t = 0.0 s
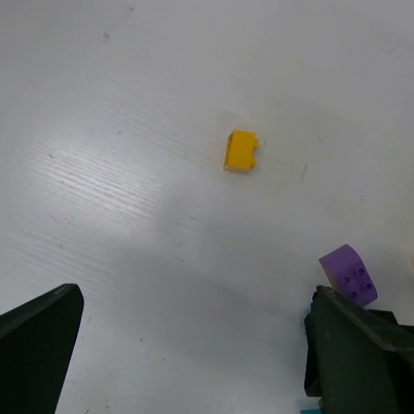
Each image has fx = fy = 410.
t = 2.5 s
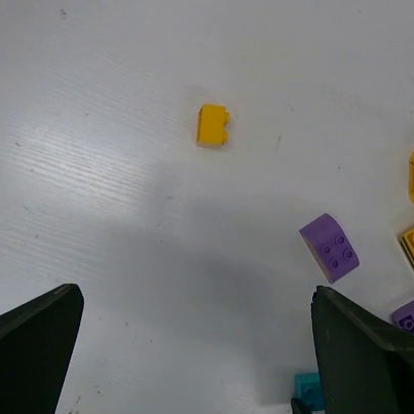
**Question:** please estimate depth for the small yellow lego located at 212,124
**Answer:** approx. 0.335 meters

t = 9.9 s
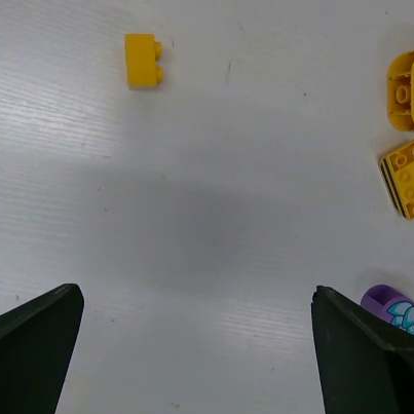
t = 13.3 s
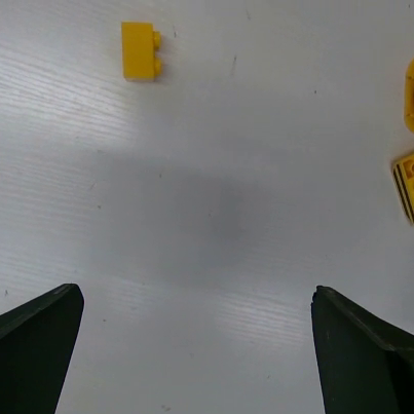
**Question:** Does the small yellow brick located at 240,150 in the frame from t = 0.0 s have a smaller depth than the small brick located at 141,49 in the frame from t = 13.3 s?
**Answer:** no

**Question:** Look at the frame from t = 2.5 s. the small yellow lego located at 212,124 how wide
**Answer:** approx. 0.024 meters

